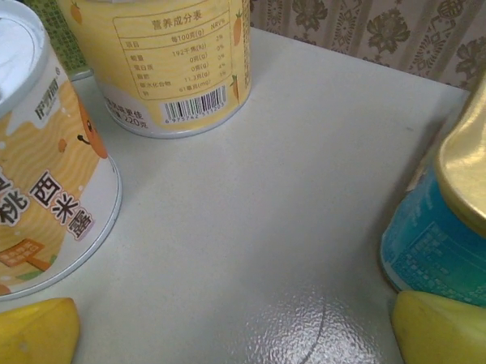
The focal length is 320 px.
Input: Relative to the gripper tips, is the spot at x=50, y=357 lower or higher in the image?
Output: In the image, the spot at x=50, y=357 appears lower than the gripper tips.
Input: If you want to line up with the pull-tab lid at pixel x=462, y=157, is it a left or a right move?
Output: My answer: right.
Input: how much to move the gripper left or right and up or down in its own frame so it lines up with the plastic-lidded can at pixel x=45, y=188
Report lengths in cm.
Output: It's 5.3 centimetres left and 3.5 centimetres up.
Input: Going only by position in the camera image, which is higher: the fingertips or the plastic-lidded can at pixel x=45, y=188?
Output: The plastic-lidded can at pixel x=45, y=188 is higher in the camera image.
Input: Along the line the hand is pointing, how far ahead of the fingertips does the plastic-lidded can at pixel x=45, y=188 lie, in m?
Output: About 0.010 metres.
